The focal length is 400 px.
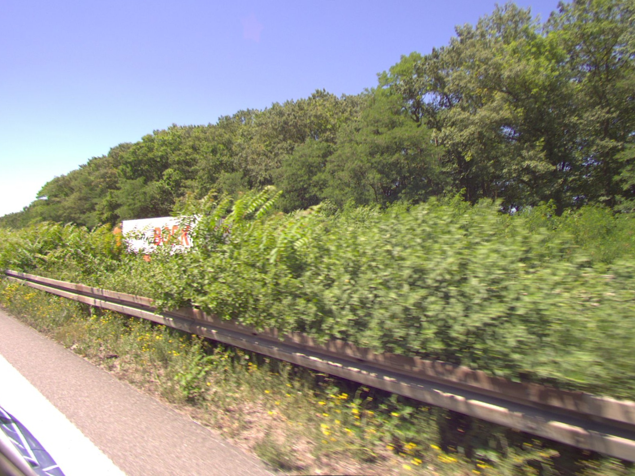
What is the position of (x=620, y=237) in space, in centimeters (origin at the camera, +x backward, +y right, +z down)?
(-2329, 1836, -6)

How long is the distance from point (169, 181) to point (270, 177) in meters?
37.2

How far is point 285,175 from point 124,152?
5196cm

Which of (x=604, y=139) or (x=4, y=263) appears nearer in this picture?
(x=4, y=263)

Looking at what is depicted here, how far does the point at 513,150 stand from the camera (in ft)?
105

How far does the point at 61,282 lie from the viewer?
8.25m

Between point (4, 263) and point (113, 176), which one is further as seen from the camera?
point (113, 176)

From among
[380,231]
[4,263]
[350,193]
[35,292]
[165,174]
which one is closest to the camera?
[380,231]

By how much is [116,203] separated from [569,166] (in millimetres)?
73334

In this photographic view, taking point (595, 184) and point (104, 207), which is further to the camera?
point (104, 207)

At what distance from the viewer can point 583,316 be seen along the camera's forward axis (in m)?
2.32

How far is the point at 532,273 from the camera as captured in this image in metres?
2.49

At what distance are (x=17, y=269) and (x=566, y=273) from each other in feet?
41.5

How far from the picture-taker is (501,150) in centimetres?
3251

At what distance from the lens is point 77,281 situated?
28.7 feet

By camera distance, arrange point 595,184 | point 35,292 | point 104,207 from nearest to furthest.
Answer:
point 35,292
point 595,184
point 104,207

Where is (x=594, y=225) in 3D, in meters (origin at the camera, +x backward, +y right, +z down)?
(-21.56, 15.51, -0.65)

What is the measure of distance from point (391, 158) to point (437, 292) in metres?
36.3

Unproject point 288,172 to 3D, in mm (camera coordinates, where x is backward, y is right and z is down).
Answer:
(-43957, -3181, -7012)

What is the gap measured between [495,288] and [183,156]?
72.6 meters

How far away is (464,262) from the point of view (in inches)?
99.8

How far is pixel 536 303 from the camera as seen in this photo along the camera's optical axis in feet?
7.39

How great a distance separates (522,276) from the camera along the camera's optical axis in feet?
7.79
